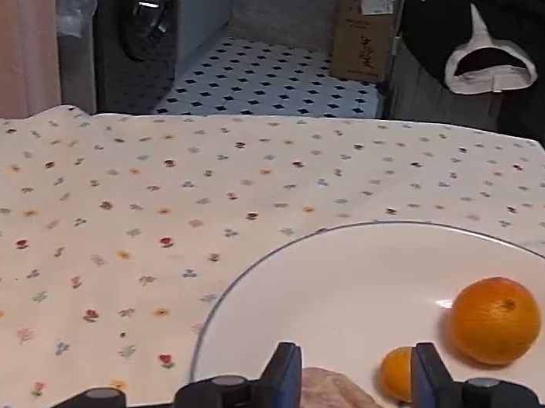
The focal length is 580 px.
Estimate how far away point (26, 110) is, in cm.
105.0
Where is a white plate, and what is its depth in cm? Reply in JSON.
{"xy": [357, 291], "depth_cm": 27.0}
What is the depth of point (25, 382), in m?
0.214
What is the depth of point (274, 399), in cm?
10.9
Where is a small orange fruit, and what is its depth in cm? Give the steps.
Position in the image: (495, 316)
Edge pixels: (476, 361), (513, 281)
Size in pixels = √((513 - 476)² + (361 - 281)²) = 88 px
Actual size ≈ 4.0 cm
Depth = focal length × actual size / size in pixels = 580 × 4.0 / 88 = 26.4 cm
